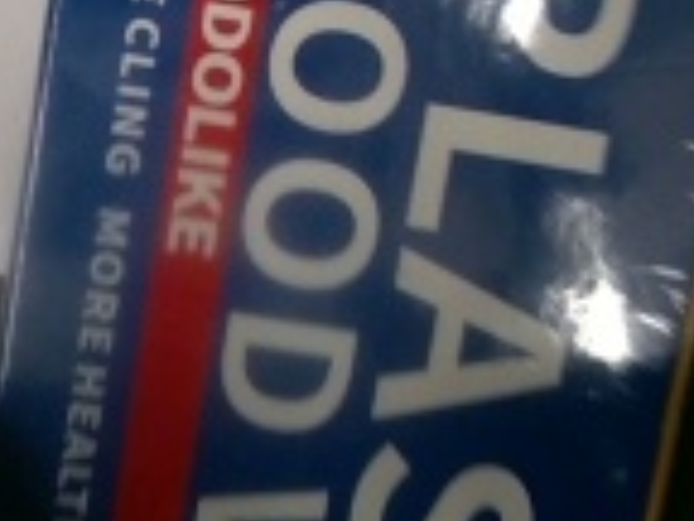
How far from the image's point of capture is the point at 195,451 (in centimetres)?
6.8

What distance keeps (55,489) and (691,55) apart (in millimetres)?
50

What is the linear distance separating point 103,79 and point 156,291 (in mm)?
14

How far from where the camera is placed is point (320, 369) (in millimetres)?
69

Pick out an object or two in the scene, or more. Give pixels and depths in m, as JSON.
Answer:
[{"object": "plastic wrap box", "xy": [397, 311], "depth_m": 0.069}]

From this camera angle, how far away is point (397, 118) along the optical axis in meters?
0.069

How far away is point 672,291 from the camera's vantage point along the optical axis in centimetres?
7.2

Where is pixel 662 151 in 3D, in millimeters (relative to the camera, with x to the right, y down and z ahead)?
(20, -7, 71)

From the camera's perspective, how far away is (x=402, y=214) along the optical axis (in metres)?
0.069

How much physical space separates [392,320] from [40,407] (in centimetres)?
2.4

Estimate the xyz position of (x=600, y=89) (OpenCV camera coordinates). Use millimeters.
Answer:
(16, -11, 71)

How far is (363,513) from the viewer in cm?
7.0

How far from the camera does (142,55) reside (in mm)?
67

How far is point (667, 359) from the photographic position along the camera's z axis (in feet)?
0.236
